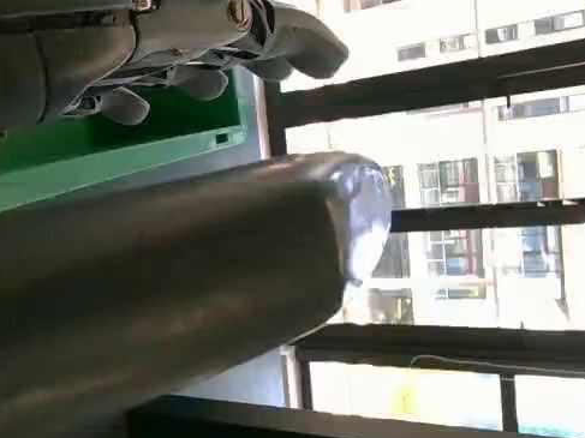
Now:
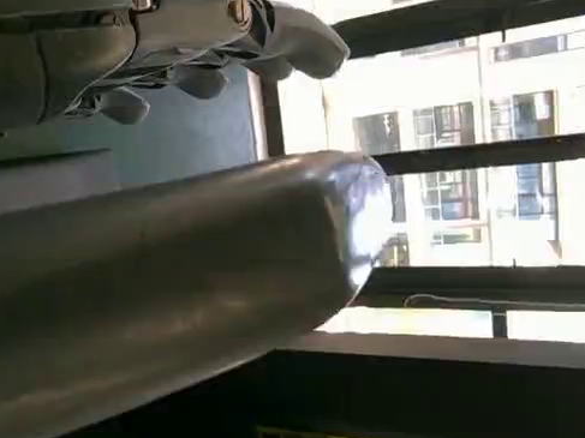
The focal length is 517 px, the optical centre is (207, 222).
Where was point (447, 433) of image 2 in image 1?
out of view
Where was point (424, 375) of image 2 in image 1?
out of view
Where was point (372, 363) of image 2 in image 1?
out of view
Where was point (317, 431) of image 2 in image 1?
out of view
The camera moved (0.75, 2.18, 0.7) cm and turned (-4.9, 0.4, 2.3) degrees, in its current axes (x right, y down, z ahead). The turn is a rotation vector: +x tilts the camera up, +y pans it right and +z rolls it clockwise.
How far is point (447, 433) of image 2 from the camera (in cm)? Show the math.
In image 1: out of view, so can't triangulate
Depth by eye ≈ 29.4 cm
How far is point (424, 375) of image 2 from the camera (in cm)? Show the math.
In image 1: out of view, so can't triangulate
Depth by eye ≈ 29.6 cm
